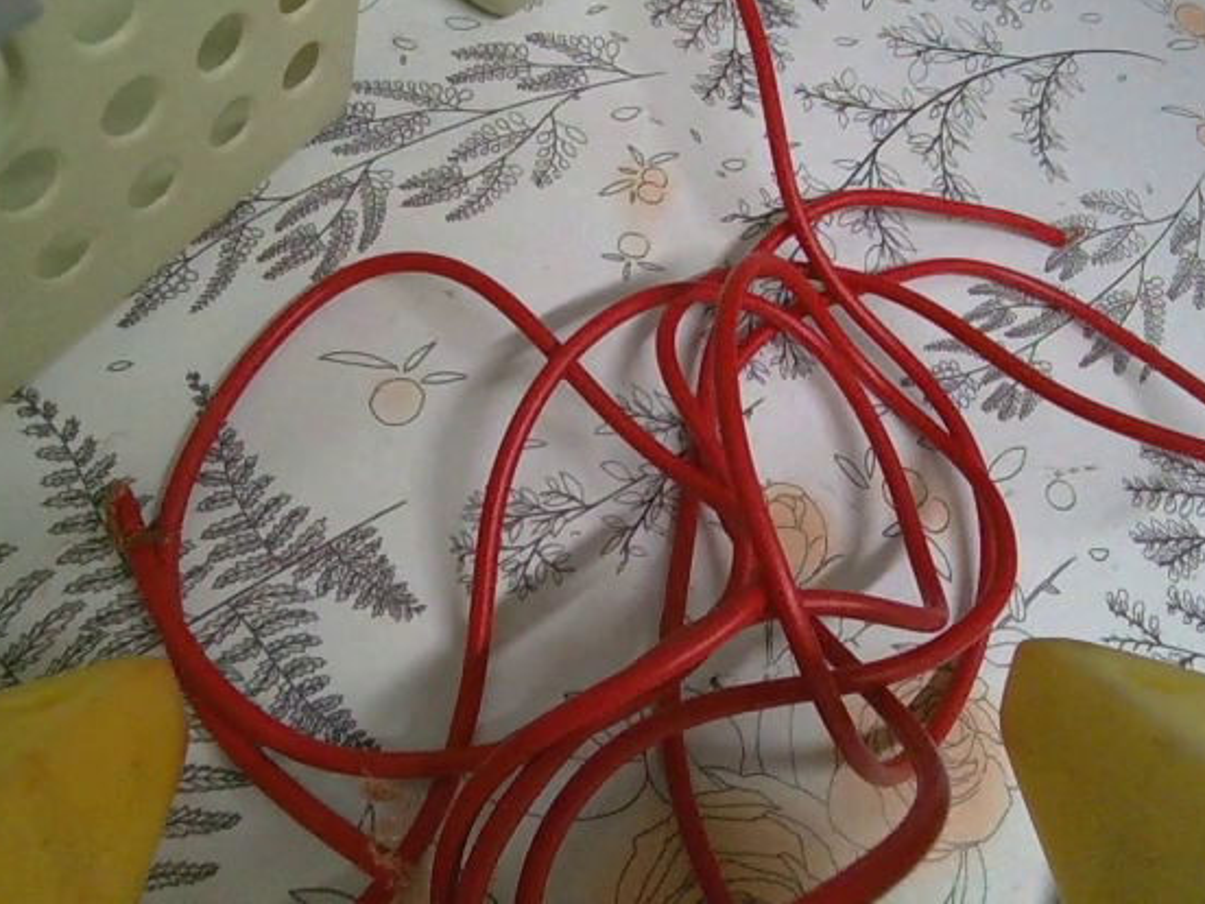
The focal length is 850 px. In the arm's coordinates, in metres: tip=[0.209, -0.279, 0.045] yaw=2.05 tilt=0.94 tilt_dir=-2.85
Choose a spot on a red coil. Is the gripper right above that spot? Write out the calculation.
Red coil: pixel (472, 784)
Going straight down, the gripper lands at: (575, 700)
Gap right in the picture: about -0.011 m
Gap up in the picture: about -0.009 m
Picture right, in the arm's axes = (cos(yaw), sin(yaw)) = (cos(2.05), sin(2.05)) = (-0.461, 0.887)
Picture up, in the arm's axes = (-sin(yaw), cos(yaw)) = (-0.887, -0.461)
Move = gap right * picture right + gap up * picture up = -0.011 * (-0.461, 0.887) + (-0.009) * (-0.887, -0.461) = (0.013, -0.006) m
Goal = tip + move = (0.209, -0.279) + (0.013, -0.006) = (0.222, -0.285) m
Length of the move = sqrt(0.013^2 + (-0.006)^2) = 0.014 m
Lined up (within 0.02 m)? 0.014 < 0.02, so yes
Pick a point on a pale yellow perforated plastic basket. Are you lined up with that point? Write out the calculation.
Pale yellow perforated plastic basket: pixel (186, 57)
Going straight down, the gripper lands at: (575, 700)
Gap right in the picture: about -0.053 m
Gap up in the picture: about 0.070 m
Picture right, in the arm's axes = (cos(yaw), sin(yaw)) = (cos(2.05), sin(2.05)) = (-0.461, 0.887)
Picture up, in the arm's axes = (-sin(yaw), cos(yaw)) = (-0.887, -0.461)
Move = gap right * picture right + gap up * picture up = -0.053 * (-0.461, 0.887) + 0.070 * (-0.887, -0.461) = (-0.038, -0.079) m
Goal = tip + move = (0.209, -0.279) + (-0.038, -0.079) = (0.171, -0.358) m
Length of the move = sqrt((-0.038)^2 + (-0.079)^2) = 0.088 m
Lined up (within 0.02 m)? 0.088 >= 0.02, so no
